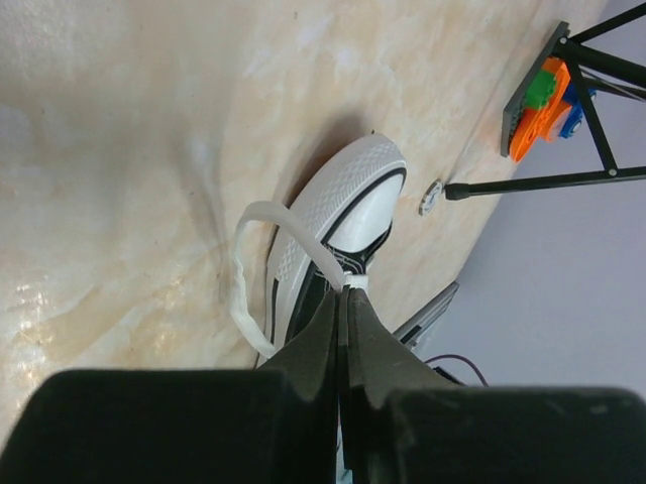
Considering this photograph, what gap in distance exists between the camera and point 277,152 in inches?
8.10

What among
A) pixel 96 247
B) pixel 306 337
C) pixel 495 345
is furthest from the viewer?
pixel 495 345

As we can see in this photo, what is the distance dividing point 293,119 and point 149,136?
2.87 inches

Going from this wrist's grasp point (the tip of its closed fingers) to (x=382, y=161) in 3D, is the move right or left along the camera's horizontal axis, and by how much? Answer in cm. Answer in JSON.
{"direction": "right", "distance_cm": 2.2}

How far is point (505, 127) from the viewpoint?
52.2cm

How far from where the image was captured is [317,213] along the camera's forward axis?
0.728 ft

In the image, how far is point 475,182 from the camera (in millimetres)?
568

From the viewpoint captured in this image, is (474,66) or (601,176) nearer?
(474,66)

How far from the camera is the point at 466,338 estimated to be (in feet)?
3.20

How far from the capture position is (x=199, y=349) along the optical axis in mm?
245

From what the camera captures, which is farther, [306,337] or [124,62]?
[124,62]

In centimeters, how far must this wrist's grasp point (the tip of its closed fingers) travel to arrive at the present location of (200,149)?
7.9

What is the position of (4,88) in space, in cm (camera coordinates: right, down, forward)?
(-7.7, -3.7, 10.9)

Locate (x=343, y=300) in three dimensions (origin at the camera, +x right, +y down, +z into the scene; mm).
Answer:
(6, 18, 131)

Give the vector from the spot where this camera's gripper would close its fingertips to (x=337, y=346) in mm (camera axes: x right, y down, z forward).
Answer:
(-5, 4, -53)

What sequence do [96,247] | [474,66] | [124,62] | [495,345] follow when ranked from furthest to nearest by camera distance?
[495,345] > [474,66] > [96,247] > [124,62]

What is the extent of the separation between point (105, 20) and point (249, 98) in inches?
2.48

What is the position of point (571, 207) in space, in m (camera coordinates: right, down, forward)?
(0.460, -0.065, 0.779)

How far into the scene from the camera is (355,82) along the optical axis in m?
0.23

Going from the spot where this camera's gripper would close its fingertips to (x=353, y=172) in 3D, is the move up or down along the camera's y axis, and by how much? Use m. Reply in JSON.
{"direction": "up", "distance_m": 0.054}

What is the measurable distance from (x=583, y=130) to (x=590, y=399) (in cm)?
86.0

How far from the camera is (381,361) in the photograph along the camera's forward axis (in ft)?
0.28

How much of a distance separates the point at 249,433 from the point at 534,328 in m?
0.97

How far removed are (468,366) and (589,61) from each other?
71.9cm

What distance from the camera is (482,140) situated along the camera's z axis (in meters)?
0.49

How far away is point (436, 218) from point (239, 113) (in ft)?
1.22

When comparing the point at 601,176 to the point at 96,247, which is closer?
the point at 96,247
